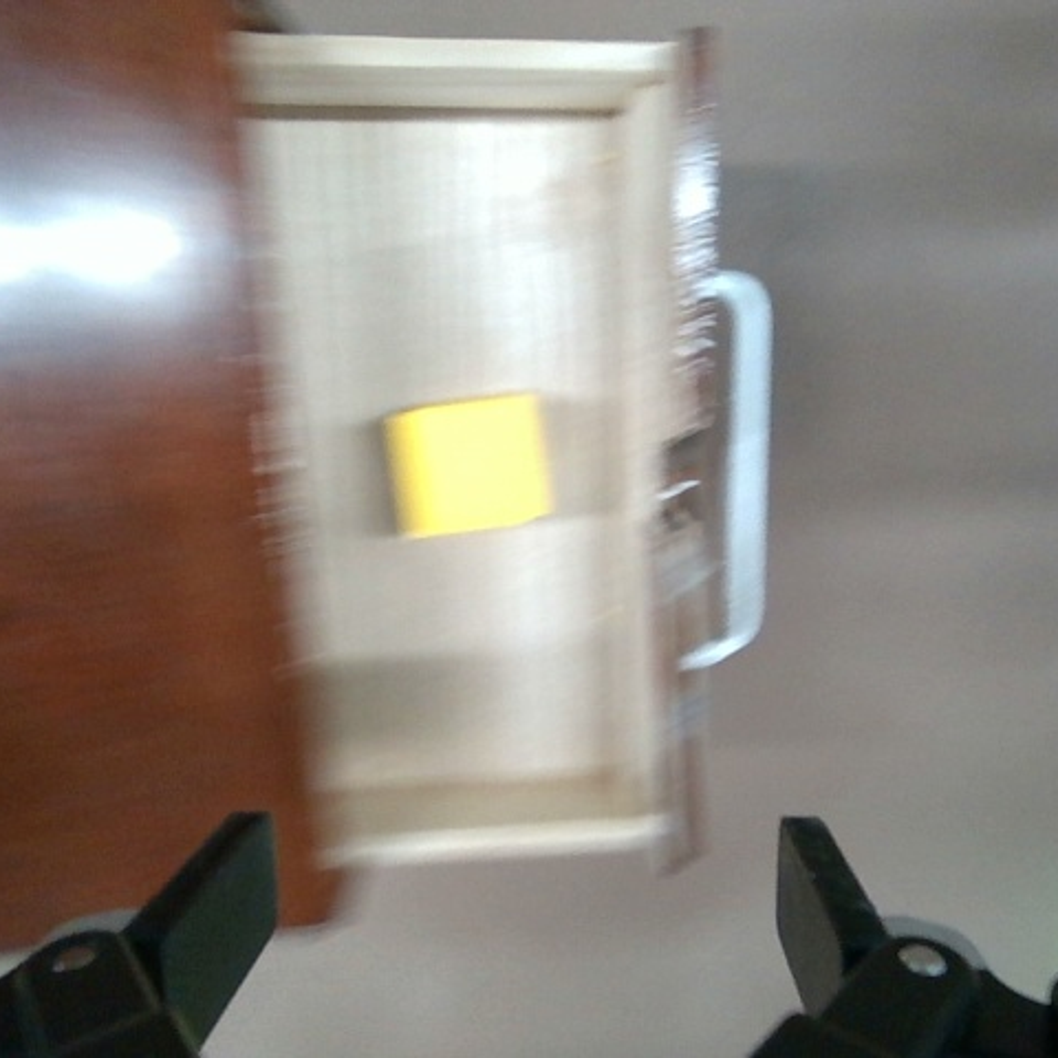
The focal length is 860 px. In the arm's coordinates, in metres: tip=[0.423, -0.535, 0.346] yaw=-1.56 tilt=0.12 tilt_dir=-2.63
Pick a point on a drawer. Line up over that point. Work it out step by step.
Drawer: at (463, 285)
Where the gripper would land: (527, 578)
Offset right in the image ≈ -0.022 m
Offset up in the image ≈ 0.129 m
Image right, in the arm's axes = (cos(yaw), sin(yaw)) = (cos(-1.56), sin(-1.56)) = (0.011, -1.000)
Image up, in the arm's axes = (-sin(yaw), cos(yaw)) = (1.000, 0.011)
Move = offset right × image right + offset up × image up = -0.022 × (0.011, -1.000) + 0.129 × (1.000, 0.011) = (0.129, 0.023) m
Target = tip + move = (0.423, -0.535) + (0.129, 0.023) = (0.552, -0.512) m
Distance to move = √(0.129² + 0.023²) = 0.131 m
Already lined up (within 0.02 m)? 0.131 ≥ 0.02, so no
